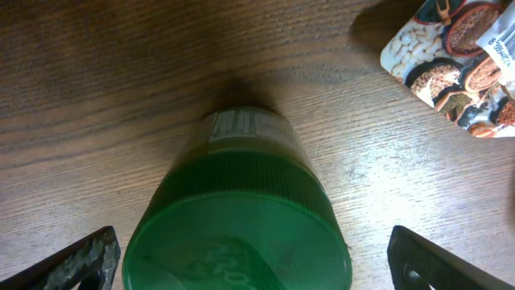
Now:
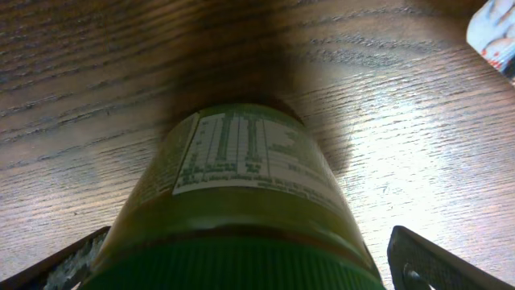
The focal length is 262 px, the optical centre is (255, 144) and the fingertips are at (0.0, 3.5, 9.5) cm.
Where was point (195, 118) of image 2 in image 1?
[215, 113]
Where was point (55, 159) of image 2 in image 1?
[111, 149]
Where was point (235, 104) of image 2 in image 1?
[240, 106]
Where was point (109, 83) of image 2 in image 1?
[157, 94]
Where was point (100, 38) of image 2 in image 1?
[155, 64]
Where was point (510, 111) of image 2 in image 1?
[430, 114]
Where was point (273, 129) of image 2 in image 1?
[265, 119]
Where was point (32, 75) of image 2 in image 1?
[108, 88]
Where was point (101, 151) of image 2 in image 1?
[145, 142]
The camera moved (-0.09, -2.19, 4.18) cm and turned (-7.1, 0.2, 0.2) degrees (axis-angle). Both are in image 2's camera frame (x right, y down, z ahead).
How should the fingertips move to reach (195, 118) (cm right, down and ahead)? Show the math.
In image 1: (215, 113)
Lens distortion: small
With the camera's turn undone = (215, 113) rotated by (7.1, -0.2, -0.2) degrees = (213, 80)
Disparity in y = 80 − 118 = -38 px
Pixels from centre = 80 − 144 = -64 px
Depth = (focal length × move down − pixels from centre × move ahead) / disparity = (262 × (-2.19) − (-64) × 4.18) / (-38) = (-573.78 − (-267.52)) / (-38) = -306.26 / (-38) = 8.1 cm
Right of the camera = (x − centre x) × depth / focal length = (195 − 255) × 8.1 / 262 = -1.9 cm
Down from the camera = (y − centre y) × depth / focal length = (118 − 144) × 8.1 / 262 = -0.8 cm
Offset = (right, down, depth) − fingertips = (-1.9, -0.8, 8.1) − (0.0, 3.5, 9.5) = (-1.9, -4.3, -1.4) cm
If I closed now, would that point be between the fingertips? no
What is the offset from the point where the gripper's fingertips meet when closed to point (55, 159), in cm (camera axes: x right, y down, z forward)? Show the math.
In image 1: (111, 149)
Lens distortion: small
With the camera's turn undone = (111, 149) rotated by (7.1, -0.2, -0.2) degrees = (109, 117)
Disparity in x = 109 − 55 = 54 px
Pixels from centre = 109 − 255 = -146 px
Depth = (focal length × move right − pixels from centre × move ahead) / disparity = (262 × (-0.09) − (-146) × 4.18) / 54 = (-23.58 − (-610.28)) / 54 = 586.7 / 54 = 10.9 cm
Right of the camera = (x − centre x) × depth / focal length = (55 − 255) × 10.9 / 262 = -8.3 cm
Down from the camera = (y − centre y) × depth / focal length = (159 − 144) × 10.9 / 262 = 0.6 cm
Offset = (right, down, depth) − fingertips = (-8.3, 0.6, 10.9) − (0.0, 3.5, 9.5) = (-8.3, -2.9, 1.4) cm
If I closed now, would that point be between the fingertips? no
